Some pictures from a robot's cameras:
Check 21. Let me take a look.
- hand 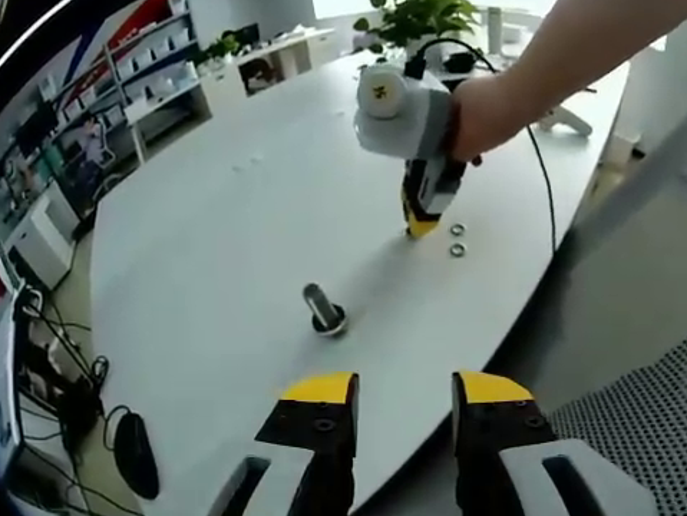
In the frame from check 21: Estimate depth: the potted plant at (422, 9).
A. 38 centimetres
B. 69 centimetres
B. 69 centimetres
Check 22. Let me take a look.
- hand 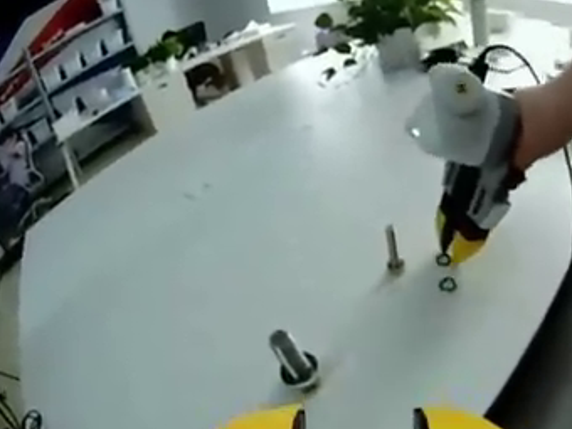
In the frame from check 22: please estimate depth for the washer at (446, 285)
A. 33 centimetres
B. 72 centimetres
A. 33 centimetres
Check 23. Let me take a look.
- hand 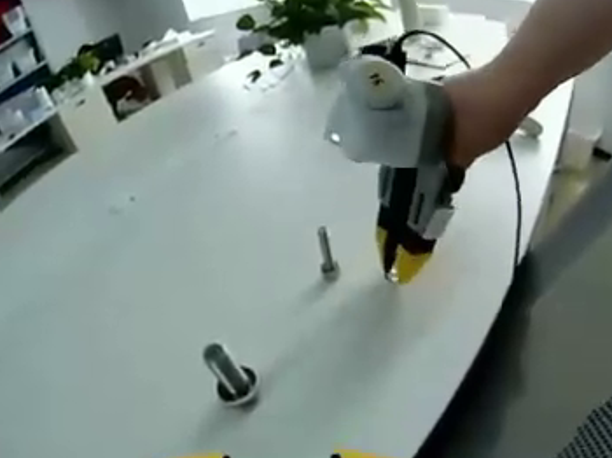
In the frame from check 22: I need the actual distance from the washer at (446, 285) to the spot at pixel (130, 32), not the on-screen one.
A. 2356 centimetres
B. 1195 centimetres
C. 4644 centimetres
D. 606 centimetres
D. 606 centimetres
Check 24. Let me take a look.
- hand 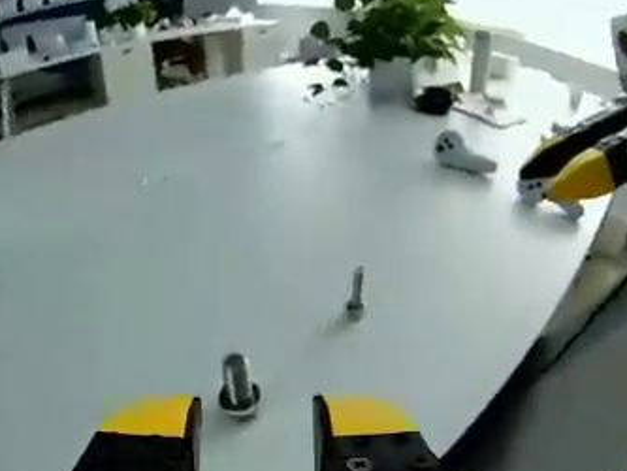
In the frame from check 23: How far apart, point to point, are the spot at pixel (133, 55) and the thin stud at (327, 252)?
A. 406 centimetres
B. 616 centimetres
A. 406 centimetres
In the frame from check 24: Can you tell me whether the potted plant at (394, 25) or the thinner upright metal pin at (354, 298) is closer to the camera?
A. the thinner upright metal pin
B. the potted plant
A. the thinner upright metal pin
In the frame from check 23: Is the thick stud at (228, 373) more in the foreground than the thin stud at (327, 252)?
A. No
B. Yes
B. Yes
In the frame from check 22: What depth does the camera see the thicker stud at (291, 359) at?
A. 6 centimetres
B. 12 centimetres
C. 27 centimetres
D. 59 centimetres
C. 27 centimetres
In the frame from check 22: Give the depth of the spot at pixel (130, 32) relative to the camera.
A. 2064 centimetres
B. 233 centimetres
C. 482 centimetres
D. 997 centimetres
C. 482 centimetres
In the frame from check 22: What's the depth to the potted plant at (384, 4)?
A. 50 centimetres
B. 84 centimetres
B. 84 centimetres
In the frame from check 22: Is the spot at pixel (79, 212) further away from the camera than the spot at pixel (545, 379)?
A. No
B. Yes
B. Yes
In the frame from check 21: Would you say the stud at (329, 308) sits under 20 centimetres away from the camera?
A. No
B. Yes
A. No
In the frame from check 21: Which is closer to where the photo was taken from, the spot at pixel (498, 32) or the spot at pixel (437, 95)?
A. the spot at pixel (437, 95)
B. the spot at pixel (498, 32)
A. the spot at pixel (437, 95)
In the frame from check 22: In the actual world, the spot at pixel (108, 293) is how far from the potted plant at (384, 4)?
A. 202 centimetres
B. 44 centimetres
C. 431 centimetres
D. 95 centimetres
D. 95 centimetres
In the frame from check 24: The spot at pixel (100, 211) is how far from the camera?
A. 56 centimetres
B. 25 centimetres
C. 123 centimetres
A. 56 centimetres
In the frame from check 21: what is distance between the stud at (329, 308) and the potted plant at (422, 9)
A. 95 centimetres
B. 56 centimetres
A. 95 centimetres
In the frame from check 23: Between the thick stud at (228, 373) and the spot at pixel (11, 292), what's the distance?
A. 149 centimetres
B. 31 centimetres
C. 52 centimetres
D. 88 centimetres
C. 52 centimetres
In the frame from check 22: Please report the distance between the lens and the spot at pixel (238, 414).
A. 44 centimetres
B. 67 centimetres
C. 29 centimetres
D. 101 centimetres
C. 29 centimetres
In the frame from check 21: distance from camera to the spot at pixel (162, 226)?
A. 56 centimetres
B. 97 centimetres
A. 56 centimetres
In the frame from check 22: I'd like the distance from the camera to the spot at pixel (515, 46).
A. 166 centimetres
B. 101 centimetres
B. 101 centimetres
